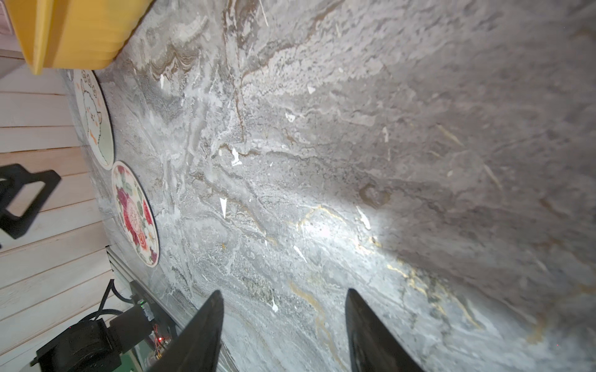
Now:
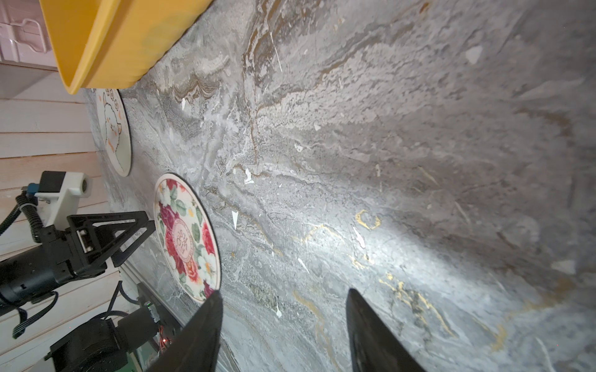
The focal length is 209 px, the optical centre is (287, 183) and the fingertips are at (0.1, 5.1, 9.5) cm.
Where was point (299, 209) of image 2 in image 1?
[293, 190]
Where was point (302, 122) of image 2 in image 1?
[294, 85]
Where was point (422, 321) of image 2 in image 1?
[439, 311]
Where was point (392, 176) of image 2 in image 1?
[403, 140]
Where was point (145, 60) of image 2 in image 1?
[115, 31]
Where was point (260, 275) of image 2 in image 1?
[253, 267]
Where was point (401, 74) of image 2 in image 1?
[414, 7]
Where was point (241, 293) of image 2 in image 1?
[234, 287]
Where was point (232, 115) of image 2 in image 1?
[214, 87]
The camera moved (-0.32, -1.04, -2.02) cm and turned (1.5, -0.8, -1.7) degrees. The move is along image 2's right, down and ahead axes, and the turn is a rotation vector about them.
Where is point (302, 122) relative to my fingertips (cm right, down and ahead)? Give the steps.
In image 1: (294, 85)
Lens distortion: small
Corrected for the turn = (294, 85) rotated by (-1.5, 0.8, 1.7) degrees = (300, 92)
Shift in y = 92 - 122 = -30 px
Pixels from centre = 92 - 183 = -91 px
Depth = (focal length * move down - pixels from centre * move ahead) / shift = (209 * (-1.04) - (-91) * (-2.02)) / (-30) = (-217.36 - 183.82) / (-30) = -401.18 / (-30) = 13.4 cm
Right of the camera ~ 1.0 cm
Down from the camera ~ -3.7 cm
From the fingertips = (right, down, depth) - fingertips = (1.0, -3.7, 13.4) - (0.1, 5.1, 9.5) = (0.9, -8.8, 3.9) cm
Would the fingertips close on that exact spot? no
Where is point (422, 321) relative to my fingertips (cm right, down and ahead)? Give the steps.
In image 1: (439, 311)
Lens distortion: small
Corrected for the turn = (439, 311) rotated by (-1.5, 0.8, 1.7) degrees = (442, 325)
Shift in x = 442 - 422 = 20 px
Pixels from centre = 442 - 287 = 155 px
Depth = (focal length * move right - pixels from centre * move ahead) / shift = (209 * (-0.32) - 155 * (-2.02)) / 20 = (-66.88 - (-313.1)) / 20 = 246.22 / 20 = 12.3 cm
Right of the camera ~ 8.0 cm
Down from the camera ~ 7.6 cm
From the fingertips = (right, down, depth) - fingertips = (8.0, 7.6, 12.3) - (0.1, 5.1, 9.5) = (7.9, 2.5, 2.8) cm
Would the fingertips close on that exact spot? no
